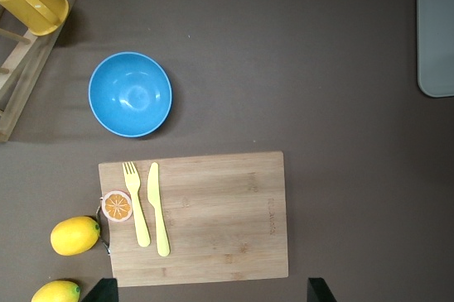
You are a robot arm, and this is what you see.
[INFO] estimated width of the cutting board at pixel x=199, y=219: 32.4 cm
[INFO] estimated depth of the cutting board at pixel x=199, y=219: 58.5 cm
